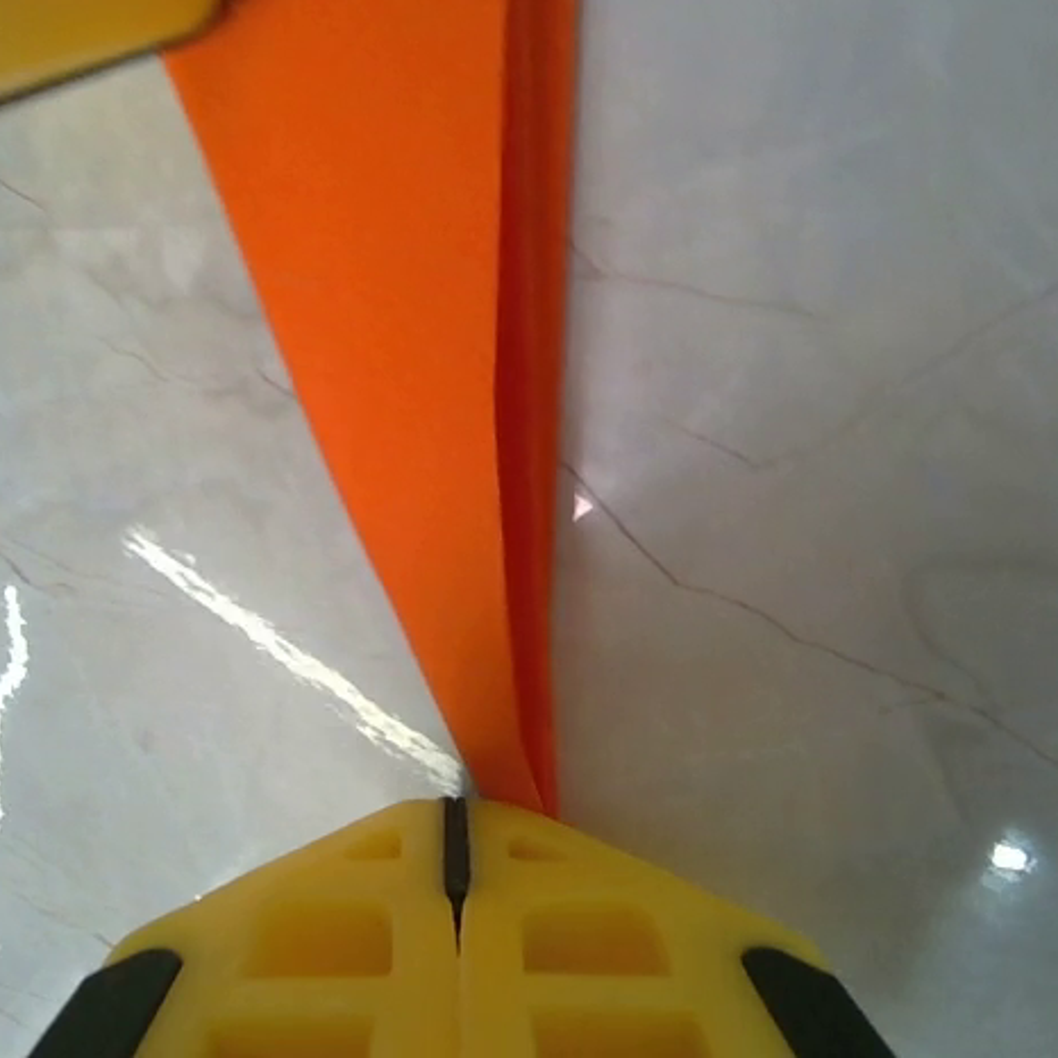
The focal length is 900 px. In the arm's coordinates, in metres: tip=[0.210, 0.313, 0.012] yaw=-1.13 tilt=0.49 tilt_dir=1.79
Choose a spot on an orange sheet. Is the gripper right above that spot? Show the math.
Orange sheet: at (382, 110)
Spot straight below the gripper: (474, 833)
Gap right in the picture ≈ -0.005 m
Gap up in the picture ≈ 0.071 m
Picture right, in the arm's axes = (cos(yaw), sin(yaw)) = (cos(-1.13), sin(-1.13)) = (0.427, -0.904)
Picture up, in the arm's axes = (-sin(yaw), cos(yaw)) = (0.904, 0.427)
Move = gap right · picture right + gap up · picture up = -0.005 · (0.427, -0.904) + 0.071 · (0.904, 0.427) = (0.062, 0.035) m
Target = tip + move = (0.210, 0.313) + (0.062, 0.035) = (0.272, 0.348) m
Length of the move = √(0.062² + 0.035²) = 0.071 m
Lined up (within 0.02 m)? 0.071 ≥ 0.02, so no
